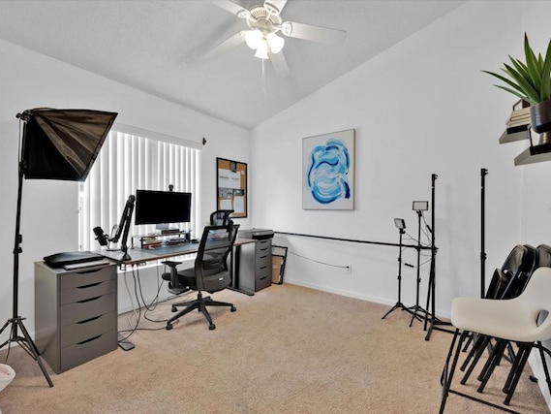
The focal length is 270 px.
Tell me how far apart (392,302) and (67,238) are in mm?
3542

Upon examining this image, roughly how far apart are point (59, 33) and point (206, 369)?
9.60ft

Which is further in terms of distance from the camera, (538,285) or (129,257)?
(129,257)

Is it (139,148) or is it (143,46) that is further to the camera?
(139,148)

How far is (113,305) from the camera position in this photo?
2334 mm

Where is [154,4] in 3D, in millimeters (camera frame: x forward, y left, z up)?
(2190, 942, 1585)

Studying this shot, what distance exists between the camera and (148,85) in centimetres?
316

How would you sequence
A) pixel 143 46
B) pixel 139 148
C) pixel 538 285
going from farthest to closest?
1. pixel 139 148
2. pixel 143 46
3. pixel 538 285

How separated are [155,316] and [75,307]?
3.36 feet

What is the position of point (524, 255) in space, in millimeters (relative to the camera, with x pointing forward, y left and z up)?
(1806, -1714, -333)

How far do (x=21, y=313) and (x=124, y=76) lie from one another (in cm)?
243

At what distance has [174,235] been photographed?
331 centimetres

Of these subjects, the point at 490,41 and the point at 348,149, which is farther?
the point at 348,149

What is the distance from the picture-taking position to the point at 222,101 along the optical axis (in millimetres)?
3685

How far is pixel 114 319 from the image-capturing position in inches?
92.4

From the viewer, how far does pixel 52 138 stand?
2.17 metres

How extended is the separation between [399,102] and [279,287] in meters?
2.92

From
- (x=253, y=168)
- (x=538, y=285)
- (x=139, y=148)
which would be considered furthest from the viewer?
(x=253, y=168)

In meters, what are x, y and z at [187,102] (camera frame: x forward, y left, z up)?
(3.59, 1.13, 1.35)

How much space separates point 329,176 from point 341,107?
0.94m

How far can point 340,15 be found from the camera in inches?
101

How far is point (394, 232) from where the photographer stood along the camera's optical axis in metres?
3.21

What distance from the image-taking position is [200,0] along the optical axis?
219 centimetres
